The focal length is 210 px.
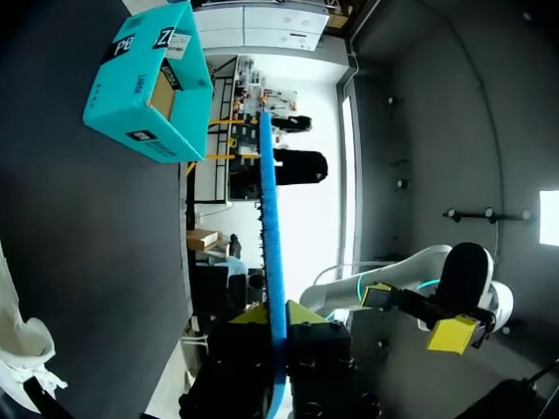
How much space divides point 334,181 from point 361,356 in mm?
3261

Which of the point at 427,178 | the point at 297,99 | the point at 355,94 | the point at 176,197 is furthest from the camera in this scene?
the point at 297,99

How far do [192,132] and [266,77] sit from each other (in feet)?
11.020

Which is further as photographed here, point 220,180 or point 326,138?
point 326,138

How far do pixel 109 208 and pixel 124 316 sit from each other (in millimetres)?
253

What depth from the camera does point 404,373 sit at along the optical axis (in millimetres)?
2122

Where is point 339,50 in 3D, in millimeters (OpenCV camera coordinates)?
(1027, -2794, 2777)

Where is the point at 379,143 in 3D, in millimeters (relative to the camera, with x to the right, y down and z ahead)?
(1619, -1089, 3039)

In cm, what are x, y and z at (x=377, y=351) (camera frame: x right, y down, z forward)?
(180.8, 258.9, 290.0)

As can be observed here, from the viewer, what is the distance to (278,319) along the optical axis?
0.237 feet

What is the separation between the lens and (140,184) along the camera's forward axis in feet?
1.580

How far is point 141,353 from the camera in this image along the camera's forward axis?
370mm

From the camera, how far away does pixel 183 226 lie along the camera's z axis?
0.864 m

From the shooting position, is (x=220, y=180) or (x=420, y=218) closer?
(x=420, y=218)

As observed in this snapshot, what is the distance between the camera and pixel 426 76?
1.959 m

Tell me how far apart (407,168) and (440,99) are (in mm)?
1240

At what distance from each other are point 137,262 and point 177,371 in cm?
264.4

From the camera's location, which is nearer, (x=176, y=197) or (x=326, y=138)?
(x=176, y=197)

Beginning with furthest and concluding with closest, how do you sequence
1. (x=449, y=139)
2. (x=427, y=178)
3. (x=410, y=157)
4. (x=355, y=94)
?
(x=355, y=94)
(x=410, y=157)
(x=427, y=178)
(x=449, y=139)

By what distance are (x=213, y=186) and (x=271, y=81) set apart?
211.7 cm

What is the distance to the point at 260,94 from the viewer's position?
310.4cm

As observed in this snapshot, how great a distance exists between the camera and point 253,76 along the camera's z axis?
2961mm

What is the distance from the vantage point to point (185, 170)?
872 mm
